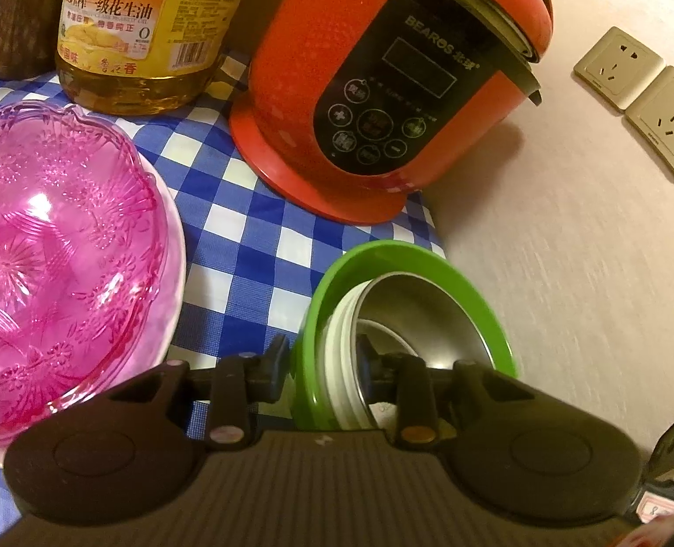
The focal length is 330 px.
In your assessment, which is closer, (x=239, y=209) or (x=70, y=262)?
(x=70, y=262)

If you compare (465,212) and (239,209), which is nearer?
(239,209)

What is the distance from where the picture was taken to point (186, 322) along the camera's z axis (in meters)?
0.170

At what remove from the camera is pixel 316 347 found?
0.424 ft

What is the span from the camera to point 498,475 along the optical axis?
0.151ft

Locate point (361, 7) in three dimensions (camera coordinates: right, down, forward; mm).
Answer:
(16, -149, 138)

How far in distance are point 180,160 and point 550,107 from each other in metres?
0.363

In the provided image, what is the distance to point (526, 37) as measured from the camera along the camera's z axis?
5.85 inches

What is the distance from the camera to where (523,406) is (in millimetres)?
66

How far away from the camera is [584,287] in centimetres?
21.1

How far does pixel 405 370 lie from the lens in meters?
0.098

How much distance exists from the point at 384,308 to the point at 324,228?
0.109 metres

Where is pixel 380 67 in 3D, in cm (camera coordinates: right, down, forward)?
(2.6, -11.9, 16.1)

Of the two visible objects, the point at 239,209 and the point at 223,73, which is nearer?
the point at 239,209

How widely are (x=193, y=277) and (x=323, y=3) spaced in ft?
0.624

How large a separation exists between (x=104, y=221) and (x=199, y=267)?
68 mm

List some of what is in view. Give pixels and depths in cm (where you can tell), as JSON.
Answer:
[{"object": "pale plate", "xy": [176, 291], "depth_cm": 13.8}, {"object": "pink glass bowl", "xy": [47, 256]}, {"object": "red rice cooker", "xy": [375, 94], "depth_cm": 17.5}, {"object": "oil bottle", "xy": [139, 45], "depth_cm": 15.7}, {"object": "green bowl", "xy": [398, 245], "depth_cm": 17.0}, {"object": "steel bowl", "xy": [427, 317], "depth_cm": 18.9}]

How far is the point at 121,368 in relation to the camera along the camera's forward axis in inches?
4.07
